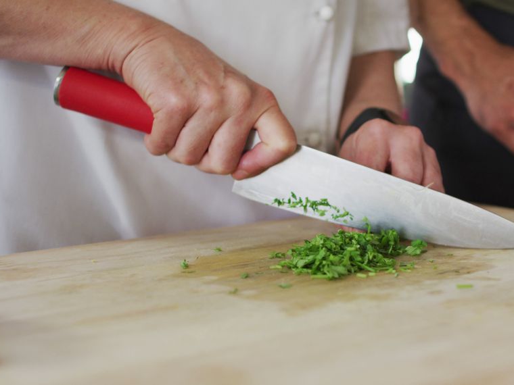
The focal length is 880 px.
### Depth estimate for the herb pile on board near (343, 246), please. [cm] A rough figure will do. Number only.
55

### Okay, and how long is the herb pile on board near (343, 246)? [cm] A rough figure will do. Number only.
9

